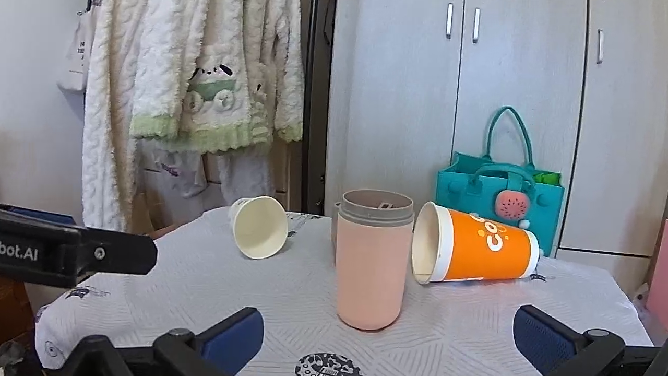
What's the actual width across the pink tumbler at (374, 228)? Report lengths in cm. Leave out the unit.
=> 5.9
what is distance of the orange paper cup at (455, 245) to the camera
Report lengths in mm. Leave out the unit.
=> 390
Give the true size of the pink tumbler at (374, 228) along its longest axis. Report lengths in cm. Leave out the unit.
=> 11.9
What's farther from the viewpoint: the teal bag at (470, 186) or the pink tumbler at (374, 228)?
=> teal bag
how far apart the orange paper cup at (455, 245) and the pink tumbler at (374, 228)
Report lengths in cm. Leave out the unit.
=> 12.9
